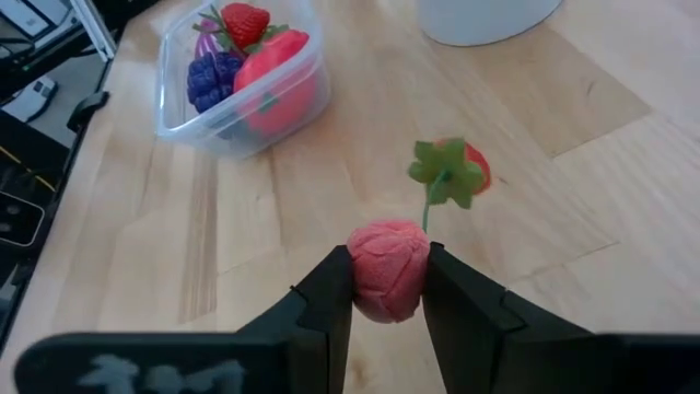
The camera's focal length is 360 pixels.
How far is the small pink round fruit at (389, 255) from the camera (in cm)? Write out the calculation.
Real size: about 2.8 cm
Edge pixels: (385, 220), (398, 322)
Size in pixels = sqrt((398 - 385)^2 + (322 - 220)^2) = 103 px
Distance = focal length * real size / size in pixels = 360 * 2.8 / 103 = 9.8 cm
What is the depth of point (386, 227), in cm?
10.0
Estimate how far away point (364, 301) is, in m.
0.095
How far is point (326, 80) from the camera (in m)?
0.230
